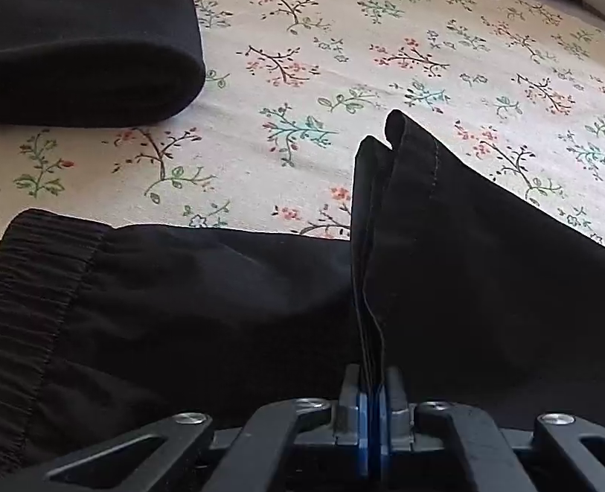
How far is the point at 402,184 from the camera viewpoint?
0.671ft

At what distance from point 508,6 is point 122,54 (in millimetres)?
438

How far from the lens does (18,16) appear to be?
0.274 meters

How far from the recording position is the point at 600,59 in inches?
19.79

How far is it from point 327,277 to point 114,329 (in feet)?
0.252

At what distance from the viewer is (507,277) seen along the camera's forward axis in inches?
7.65

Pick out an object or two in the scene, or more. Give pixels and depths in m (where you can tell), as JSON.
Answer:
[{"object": "folded black garment", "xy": [13, 24], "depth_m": 0.267}, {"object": "pants", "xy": [534, 306]}, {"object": "elastic waistband", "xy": [13, 321], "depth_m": 0.173}]

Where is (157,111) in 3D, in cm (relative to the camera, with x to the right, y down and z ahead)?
(-8.2, -7.4, 29.5)

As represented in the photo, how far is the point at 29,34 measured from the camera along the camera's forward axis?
0.263 metres

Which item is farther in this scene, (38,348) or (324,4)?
(324,4)

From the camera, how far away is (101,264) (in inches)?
7.69

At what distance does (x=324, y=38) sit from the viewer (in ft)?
1.319

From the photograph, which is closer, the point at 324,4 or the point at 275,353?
the point at 275,353

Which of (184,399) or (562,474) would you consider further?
(184,399)

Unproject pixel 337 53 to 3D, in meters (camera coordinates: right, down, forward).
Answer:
(0.024, -0.142, 0.391)

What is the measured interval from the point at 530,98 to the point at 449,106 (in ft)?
0.280

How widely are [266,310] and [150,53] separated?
0.164m

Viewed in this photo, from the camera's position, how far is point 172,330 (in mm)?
180
